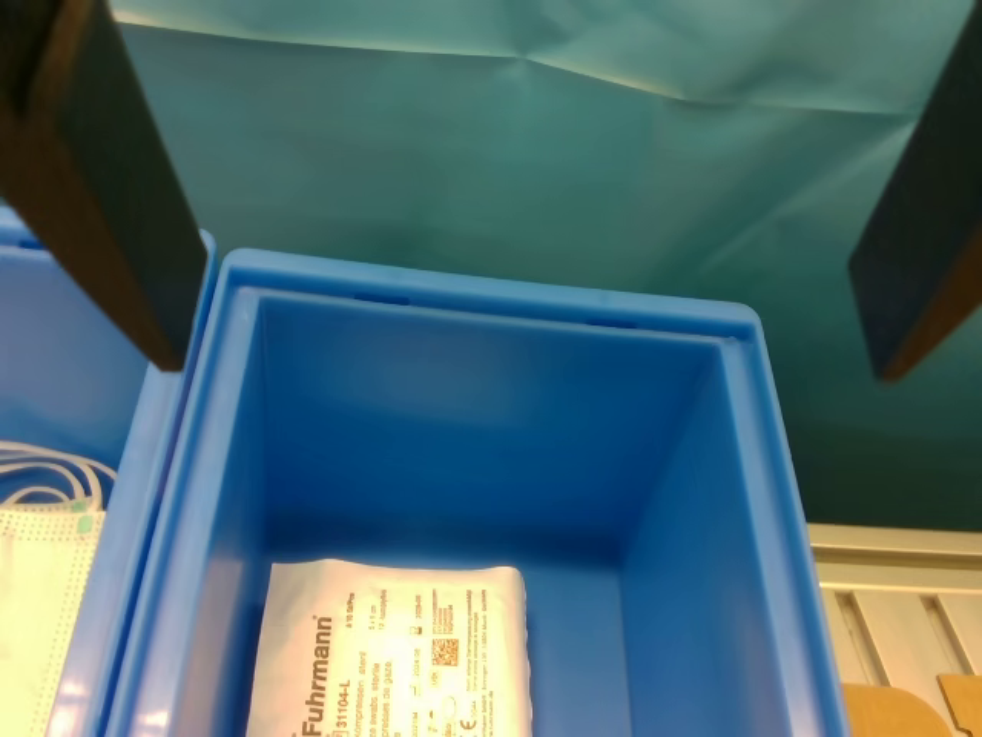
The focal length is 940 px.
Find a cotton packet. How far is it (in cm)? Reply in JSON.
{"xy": [396, 653], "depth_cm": 28.5}
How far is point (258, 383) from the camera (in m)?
0.261
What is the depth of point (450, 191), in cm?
41.0
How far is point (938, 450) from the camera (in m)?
0.566
